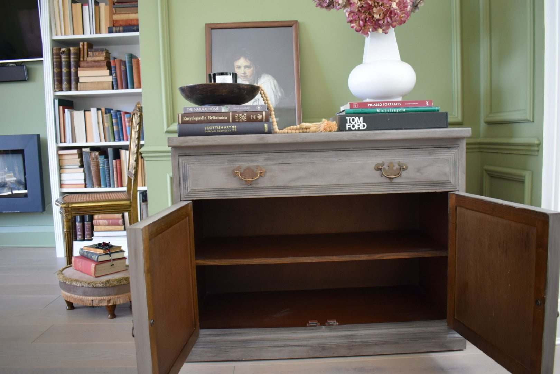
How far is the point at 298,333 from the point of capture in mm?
1268

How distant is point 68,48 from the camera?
287 cm

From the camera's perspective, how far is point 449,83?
65.1 inches

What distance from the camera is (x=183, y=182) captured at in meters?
1.19

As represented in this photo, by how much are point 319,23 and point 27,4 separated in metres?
2.61

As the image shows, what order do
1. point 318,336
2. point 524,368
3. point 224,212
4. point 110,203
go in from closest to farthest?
point 524,368
point 318,336
point 224,212
point 110,203

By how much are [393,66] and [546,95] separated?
0.48 m

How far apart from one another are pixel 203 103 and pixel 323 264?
2.68 feet

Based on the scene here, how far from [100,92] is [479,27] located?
2401 mm

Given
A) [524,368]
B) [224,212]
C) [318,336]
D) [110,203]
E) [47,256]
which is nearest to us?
[524,368]

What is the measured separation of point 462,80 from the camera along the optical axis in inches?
64.7

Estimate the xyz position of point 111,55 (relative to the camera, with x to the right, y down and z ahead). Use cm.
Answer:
(-127, -99, 306)

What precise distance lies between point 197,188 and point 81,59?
227cm

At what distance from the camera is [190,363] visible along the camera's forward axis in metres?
1.32

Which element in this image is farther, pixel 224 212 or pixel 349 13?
pixel 224 212

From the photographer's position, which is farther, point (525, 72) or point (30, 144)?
point (30, 144)

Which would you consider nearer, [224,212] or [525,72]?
[525,72]

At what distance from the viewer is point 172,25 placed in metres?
1.66

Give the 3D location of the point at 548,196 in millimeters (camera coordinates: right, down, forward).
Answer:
(865, 32, 1312)

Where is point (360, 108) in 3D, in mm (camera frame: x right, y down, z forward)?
(246, -239, 1240)

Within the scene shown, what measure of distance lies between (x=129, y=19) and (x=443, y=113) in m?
2.49

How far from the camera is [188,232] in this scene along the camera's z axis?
1141 mm

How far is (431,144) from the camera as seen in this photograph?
120 centimetres
